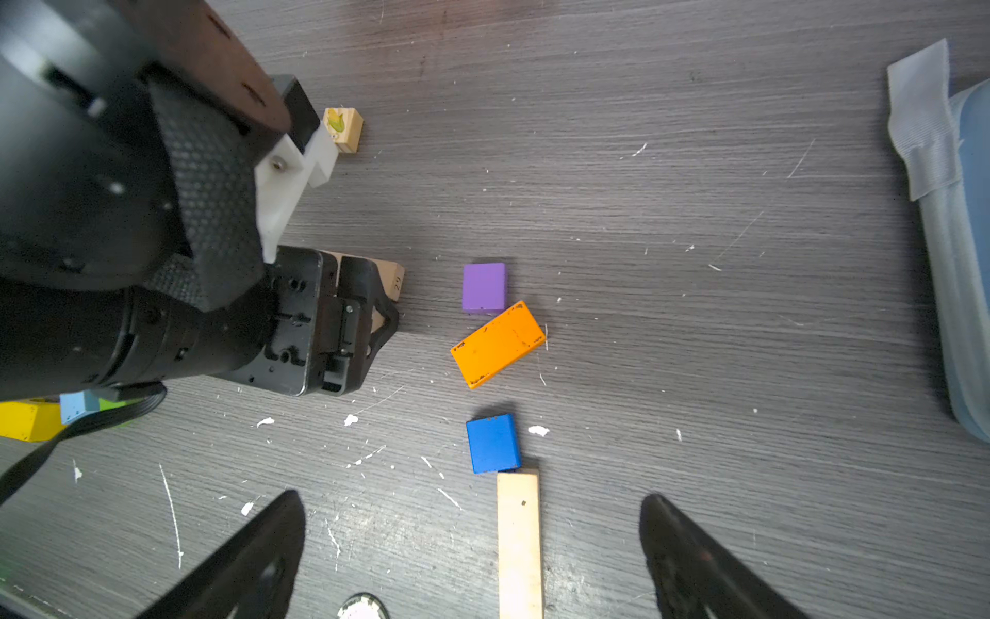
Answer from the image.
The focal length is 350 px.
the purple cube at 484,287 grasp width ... 3.0 centimeters
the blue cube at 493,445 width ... 3.0 centimeters
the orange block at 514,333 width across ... 2.9 centimeters
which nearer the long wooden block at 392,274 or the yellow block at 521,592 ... The yellow block
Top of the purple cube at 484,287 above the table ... 1.5 centimeters
